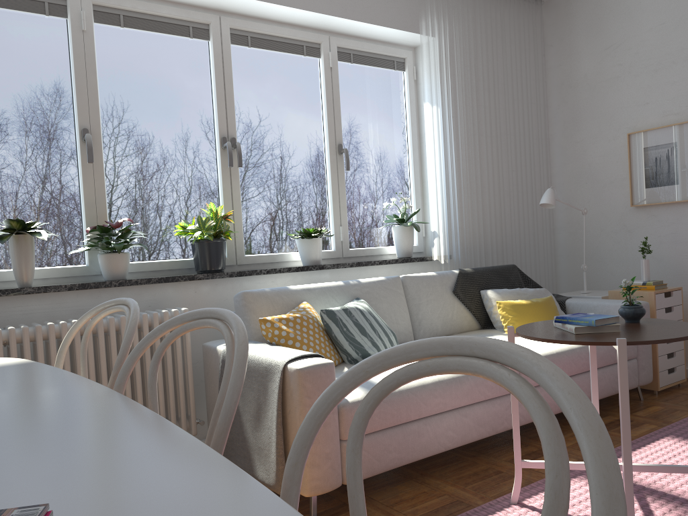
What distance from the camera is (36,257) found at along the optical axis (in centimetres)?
293

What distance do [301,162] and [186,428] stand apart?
1.79m

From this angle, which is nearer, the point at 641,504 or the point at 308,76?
the point at 641,504

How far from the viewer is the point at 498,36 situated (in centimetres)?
439

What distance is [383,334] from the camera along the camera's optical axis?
2.99 metres

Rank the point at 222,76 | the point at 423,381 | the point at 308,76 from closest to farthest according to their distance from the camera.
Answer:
the point at 423,381, the point at 222,76, the point at 308,76

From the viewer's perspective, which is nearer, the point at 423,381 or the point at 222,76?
the point at 423,381

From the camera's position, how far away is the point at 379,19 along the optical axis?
3854 mm

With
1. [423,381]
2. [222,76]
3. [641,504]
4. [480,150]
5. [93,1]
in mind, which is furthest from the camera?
[480,150]

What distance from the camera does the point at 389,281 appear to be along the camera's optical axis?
3.46 m

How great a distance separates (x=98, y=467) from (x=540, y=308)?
10.3ft

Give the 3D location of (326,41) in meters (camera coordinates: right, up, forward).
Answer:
(-0.12, 1.47, 3.87)

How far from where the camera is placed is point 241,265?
11.6 feet

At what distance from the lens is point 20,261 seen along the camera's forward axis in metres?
2.67

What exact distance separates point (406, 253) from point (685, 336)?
2.28 meters

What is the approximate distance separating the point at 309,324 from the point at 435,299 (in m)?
1.06

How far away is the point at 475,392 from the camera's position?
268 centimetres

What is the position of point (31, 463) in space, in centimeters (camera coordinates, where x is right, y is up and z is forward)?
(-39, -24, 74)

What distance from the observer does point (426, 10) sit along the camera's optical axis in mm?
3975

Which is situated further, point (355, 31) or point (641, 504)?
point (355, 31)

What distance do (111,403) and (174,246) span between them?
2386mm

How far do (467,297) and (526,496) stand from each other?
1553mm

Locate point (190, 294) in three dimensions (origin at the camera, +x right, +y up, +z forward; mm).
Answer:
(-803, -137, 3114)
